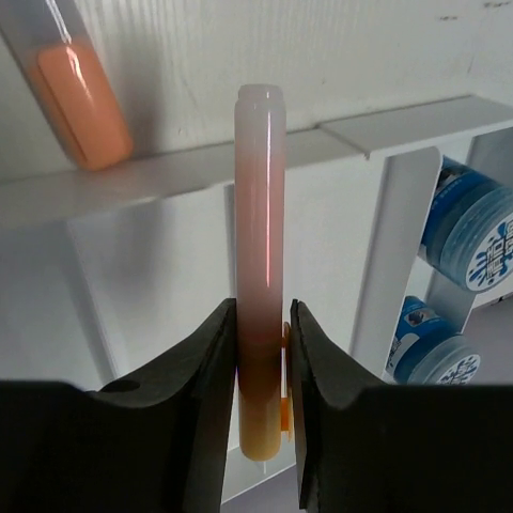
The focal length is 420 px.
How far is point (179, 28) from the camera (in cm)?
16.2
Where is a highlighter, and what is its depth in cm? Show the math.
Location: (43, 31)
Endpoints: (33, 91), (97, 56)
Size in pixels = √((97 - 33)² + (91 - 56)²) = 73 px
Actual size ≈ 2.6 cm
Depth = focal length · actual size / size in pixels = 420 · 2.6 / 73 = 15.0 cm
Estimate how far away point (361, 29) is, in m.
0.20
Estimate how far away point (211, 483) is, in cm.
9.8
